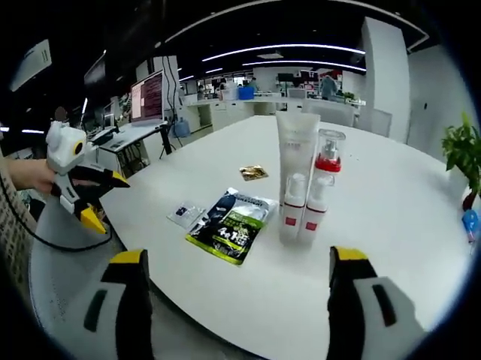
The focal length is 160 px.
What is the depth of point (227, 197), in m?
0.344
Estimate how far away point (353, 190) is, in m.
0.315
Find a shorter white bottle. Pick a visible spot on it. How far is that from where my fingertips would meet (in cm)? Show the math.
Where the fingertips would meet: at (252, 243), depth ≈ 12.8 cm
Shorter white bottle: at (294, 199), depth ≈ 18.5 cm
Forward = object depth − fingertip depth = 18.5 − 12.8 = 5.7 cm
Right of the fingertips ≈ 5.8 cm
Down from the fingertips ≈ -3.1 cm
Straight-line distance = √(forward² + right² + down²) = √(5.7² + 5.8² + (-3.1)²) = 8.7 cm
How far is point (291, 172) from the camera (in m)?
0.220
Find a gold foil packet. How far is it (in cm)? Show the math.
Location: (251, 172)
Opposite edges: (242, 174), (265, 170)
Size in the image = √((265 − 242)² + (174 − 170)²) = 23 px
Real size ≈ 6.5 cm
Distance from the camera = focal length × real size ÷ size in the image = 160 × 6.5 ÷ 23 = 45.2 cm
